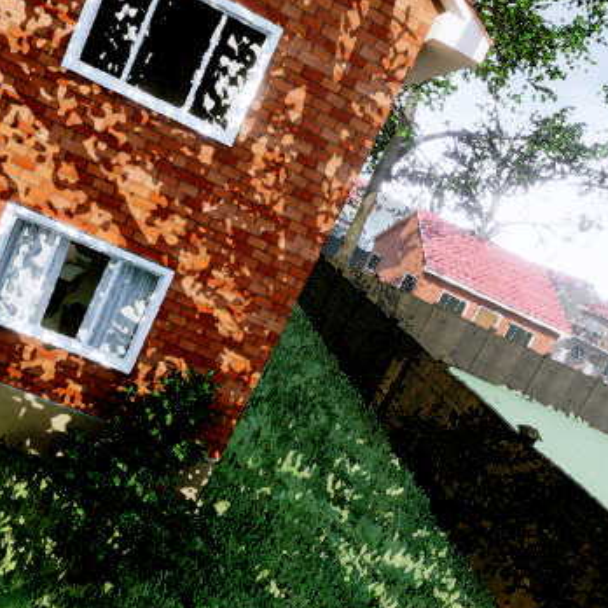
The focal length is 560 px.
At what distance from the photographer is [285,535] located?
774 cm

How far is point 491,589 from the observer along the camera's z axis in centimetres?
886

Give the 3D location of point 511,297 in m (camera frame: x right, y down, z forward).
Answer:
(12.54, -0.48, 35.31)

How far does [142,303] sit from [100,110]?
2286mm

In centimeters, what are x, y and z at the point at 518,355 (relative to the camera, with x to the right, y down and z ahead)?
(1048, 247, 2872)

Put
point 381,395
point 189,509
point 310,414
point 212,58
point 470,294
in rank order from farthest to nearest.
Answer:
1. point 470,294
2. point 381,395
3. point 310,414
4. point 189,509
5. point 212,58

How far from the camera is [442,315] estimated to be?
27.4m

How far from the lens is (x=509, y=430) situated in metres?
9.82

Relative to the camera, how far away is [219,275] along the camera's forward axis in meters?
6.67

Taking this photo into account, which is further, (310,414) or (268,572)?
(310,414)

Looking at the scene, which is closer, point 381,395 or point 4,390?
point 4,390

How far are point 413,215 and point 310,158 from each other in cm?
3346

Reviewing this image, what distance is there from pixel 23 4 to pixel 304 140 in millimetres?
3318

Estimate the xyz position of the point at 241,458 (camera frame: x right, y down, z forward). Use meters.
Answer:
(-1.03, 2.47, 9.11)

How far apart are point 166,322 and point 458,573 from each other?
6.13m

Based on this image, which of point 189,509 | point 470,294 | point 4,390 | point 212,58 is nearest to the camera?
point 212,58

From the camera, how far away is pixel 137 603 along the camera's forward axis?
217 inches

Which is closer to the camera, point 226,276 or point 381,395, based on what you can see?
point 226,276

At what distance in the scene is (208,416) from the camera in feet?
23.4

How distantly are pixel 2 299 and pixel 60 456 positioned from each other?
6.90 ft

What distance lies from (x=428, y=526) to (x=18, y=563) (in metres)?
7.05

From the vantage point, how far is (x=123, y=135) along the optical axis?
6036mm

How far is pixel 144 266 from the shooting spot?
6.46 m
